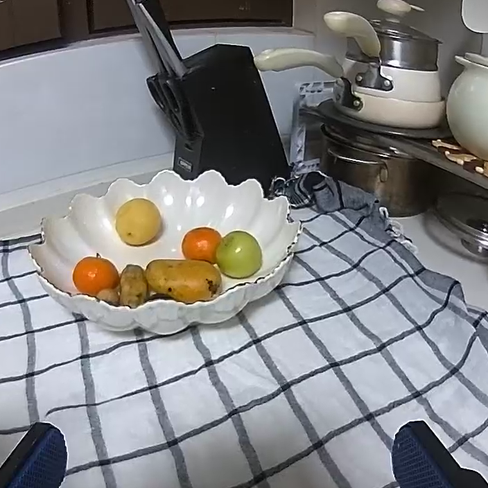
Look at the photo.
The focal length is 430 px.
[request] Is it wrong to say that the green apple sits right of the small brownish fruit at [133, 283] from the camera's point of view? Return JSON.
[reply] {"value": "no"}
[request] If you covered the half of the photo that does show the small brownish fruit at [133, 283], which half would stay visible, left or right? Return JSON.
[reply] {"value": "right"}
[request] If a robot asked for the rightmost of the black knife block at [229, 113] and the yellow round fruit at [138, 222] picked the black knife block at [229, 113], did it make a mistake? Return JSON.
[reply] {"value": "no"}
